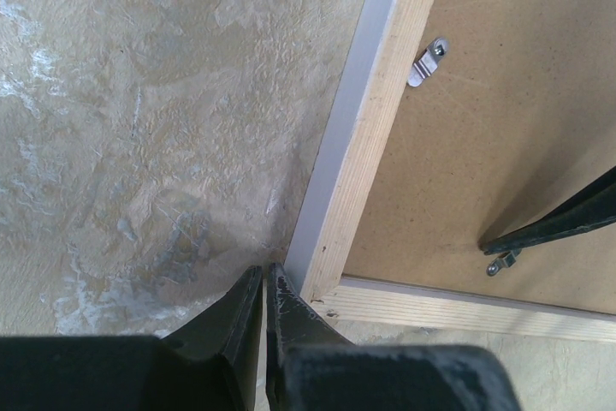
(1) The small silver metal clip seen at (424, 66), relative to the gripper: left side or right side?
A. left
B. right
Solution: B. right
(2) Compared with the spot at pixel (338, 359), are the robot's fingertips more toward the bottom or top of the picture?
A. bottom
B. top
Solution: B. top
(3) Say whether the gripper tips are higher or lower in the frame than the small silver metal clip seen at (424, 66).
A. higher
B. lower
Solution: B. lower
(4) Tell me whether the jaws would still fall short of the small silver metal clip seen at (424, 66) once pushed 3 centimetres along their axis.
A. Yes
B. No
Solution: A. Yes
